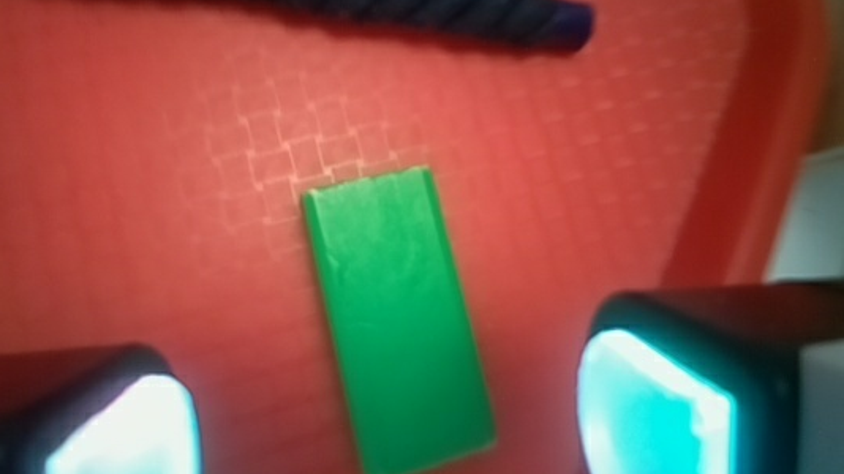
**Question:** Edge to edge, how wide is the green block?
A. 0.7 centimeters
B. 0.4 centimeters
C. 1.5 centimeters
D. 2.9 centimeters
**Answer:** D. 2.9 centimeters

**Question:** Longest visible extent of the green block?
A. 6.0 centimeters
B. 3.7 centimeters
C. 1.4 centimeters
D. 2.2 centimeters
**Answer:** A. 6.0 centimeters

